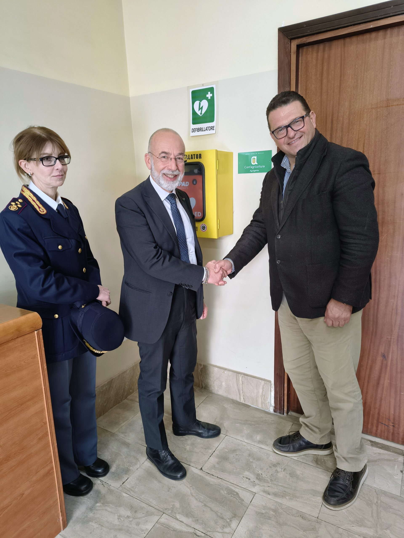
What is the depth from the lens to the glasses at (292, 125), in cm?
150.0
